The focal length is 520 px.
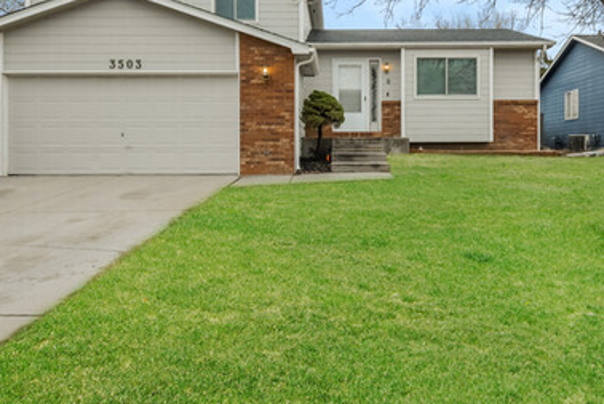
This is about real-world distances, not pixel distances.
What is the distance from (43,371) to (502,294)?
293 centimetres

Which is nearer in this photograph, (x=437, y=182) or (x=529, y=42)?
(x=437, y=182)

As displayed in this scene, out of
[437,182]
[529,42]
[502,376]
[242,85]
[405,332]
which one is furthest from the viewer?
[529,42]

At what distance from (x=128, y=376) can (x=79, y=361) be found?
1.12ft

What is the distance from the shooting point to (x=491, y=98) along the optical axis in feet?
50.1

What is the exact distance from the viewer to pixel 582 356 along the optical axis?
115 inches

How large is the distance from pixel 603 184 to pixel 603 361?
727cm

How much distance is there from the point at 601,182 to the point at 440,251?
6050 mm

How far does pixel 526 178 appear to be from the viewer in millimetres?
9849

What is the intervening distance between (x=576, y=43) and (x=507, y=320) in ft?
72.0

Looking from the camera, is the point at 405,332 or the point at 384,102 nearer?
the point at 405,332

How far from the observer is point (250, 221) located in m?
6.25

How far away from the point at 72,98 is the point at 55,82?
0.48 m

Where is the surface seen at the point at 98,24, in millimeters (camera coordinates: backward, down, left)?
(-11019, -3727, 4233)

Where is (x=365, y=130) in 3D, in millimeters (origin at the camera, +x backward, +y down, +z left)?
(-15702, -2201, -1935)

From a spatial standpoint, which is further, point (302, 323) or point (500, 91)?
point (500, 91)

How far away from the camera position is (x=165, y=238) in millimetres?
5486

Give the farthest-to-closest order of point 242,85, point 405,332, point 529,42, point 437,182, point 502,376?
1. point 529,42
2. point 242,85
3. point 437,182
4. point 405,332
5. point 502,376

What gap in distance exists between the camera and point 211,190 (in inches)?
351

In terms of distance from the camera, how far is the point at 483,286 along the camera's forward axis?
13.1 feet

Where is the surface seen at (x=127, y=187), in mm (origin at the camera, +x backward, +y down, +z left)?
(-9579, -287, 3060)

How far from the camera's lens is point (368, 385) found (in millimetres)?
2589

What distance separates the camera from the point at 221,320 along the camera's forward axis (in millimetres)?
3362
